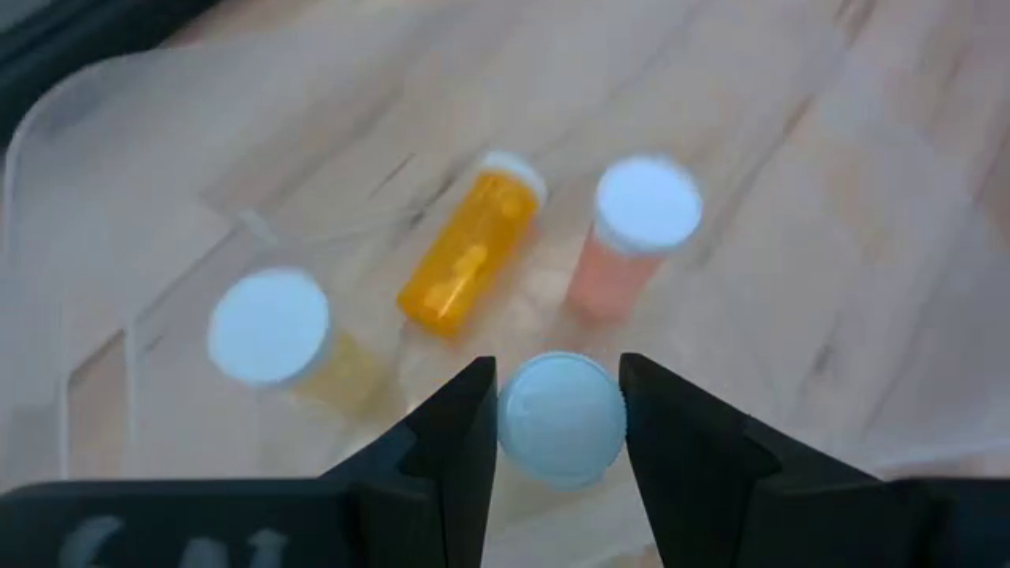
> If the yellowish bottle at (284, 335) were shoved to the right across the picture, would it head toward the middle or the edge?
the middle
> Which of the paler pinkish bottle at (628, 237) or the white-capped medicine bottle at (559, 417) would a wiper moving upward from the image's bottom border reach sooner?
the white-capped medicine bottle
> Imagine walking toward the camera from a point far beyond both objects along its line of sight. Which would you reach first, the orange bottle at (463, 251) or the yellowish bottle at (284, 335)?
the orange bottle
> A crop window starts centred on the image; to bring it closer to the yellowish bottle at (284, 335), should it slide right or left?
left
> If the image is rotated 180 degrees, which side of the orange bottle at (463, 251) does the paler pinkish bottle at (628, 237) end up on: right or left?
left
